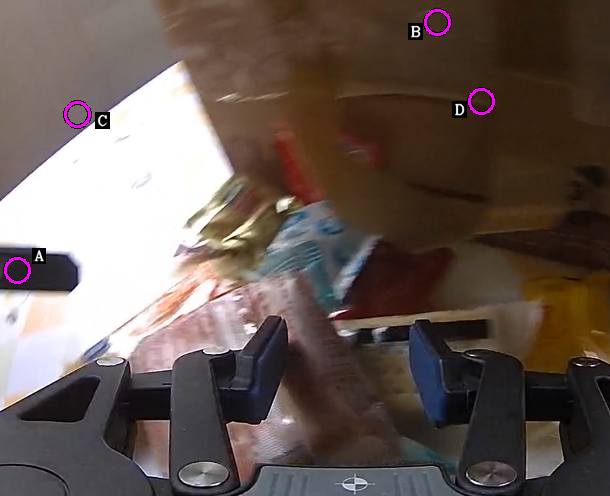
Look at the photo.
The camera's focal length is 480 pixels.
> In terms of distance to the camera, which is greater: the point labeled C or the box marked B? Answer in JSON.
{"answer": "point labeled C"}
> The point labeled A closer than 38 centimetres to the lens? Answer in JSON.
{"answer": true}
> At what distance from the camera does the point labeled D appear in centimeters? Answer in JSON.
{"answer_cm": 19.0}
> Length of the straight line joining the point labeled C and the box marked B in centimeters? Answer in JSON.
{"answer_cm": 127.7}
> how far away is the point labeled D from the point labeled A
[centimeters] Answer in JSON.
{"answer_cm": 20.7}
